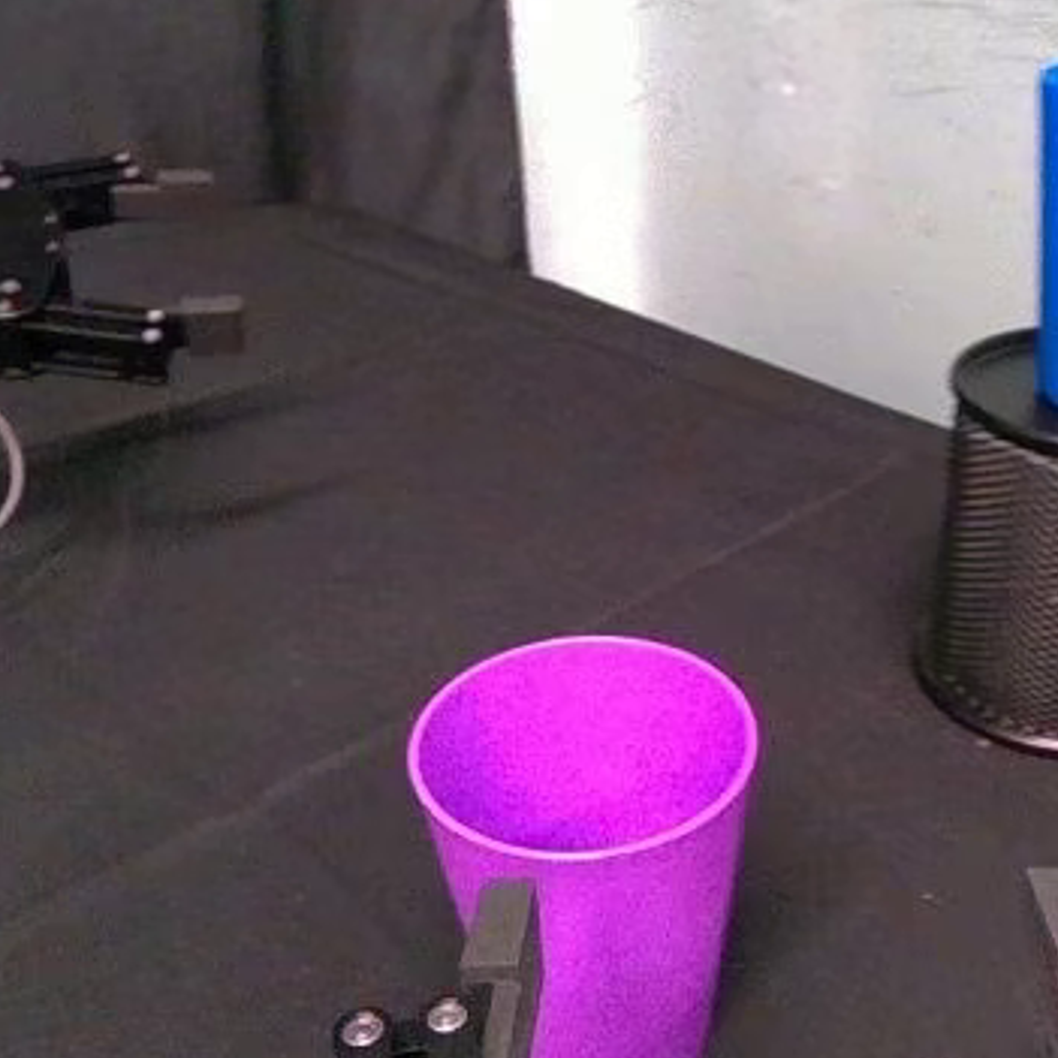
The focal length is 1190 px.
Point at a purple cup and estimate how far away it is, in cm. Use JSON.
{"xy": [586, 767], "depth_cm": 26.0}
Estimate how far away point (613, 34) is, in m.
1.027
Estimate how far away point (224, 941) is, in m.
0.278
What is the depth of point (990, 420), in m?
0.306
